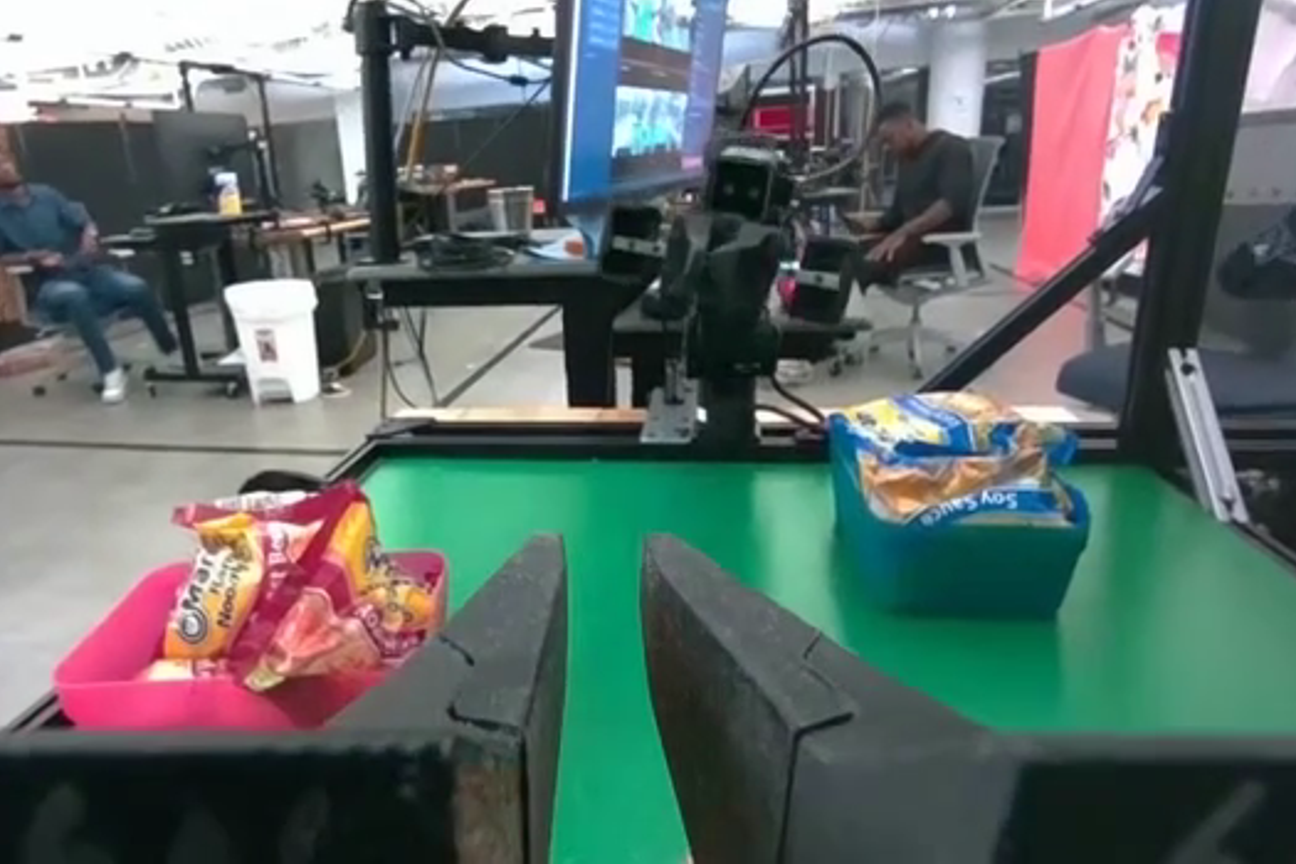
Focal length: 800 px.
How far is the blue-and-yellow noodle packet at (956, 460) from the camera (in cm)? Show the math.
True span ≈ 13.7 cm
Opposite edges: (852, 460), (1070, 460)
Apparent span = 1070 − 852 = 218 px
Depth = focal length × true span / apparent span = 800 × 13.7 / 218 = 50.3 cm
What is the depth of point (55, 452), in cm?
366.9
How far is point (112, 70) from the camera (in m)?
5.019
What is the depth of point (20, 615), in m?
2.300
